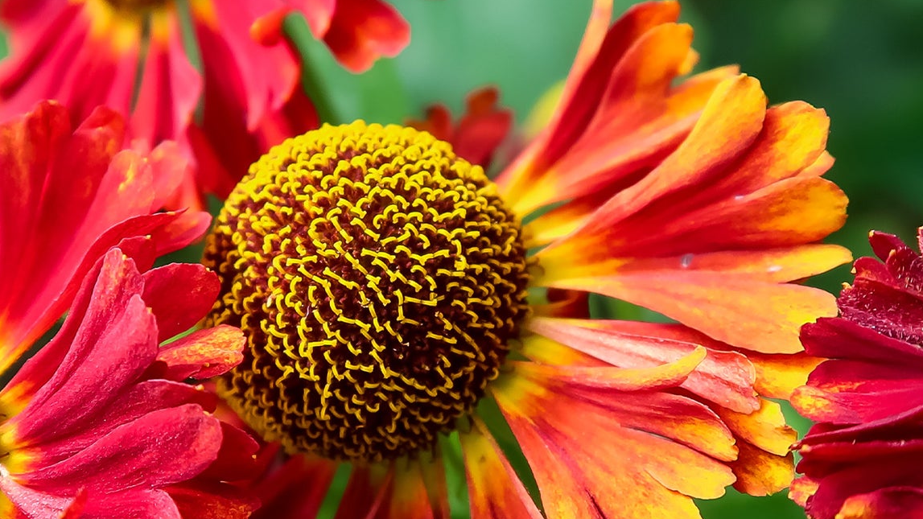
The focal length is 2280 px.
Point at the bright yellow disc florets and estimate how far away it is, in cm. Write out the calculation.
Pixel: (365, 290)
Edges: (344, 459), (387, 127)
Span in pixels = sqrt((387 - 344)**2 + (459 - 127)**2) = 335 px
True span ~ 1.9 cm
Depth = focal length * true span / span in pixels = 2280 * 1.9 / 335 = 12.9 cm
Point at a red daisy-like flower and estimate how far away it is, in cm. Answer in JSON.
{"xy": [531, 362], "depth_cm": 12.9}
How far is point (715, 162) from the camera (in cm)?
12.1
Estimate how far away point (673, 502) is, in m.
0.12
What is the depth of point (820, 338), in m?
0.11
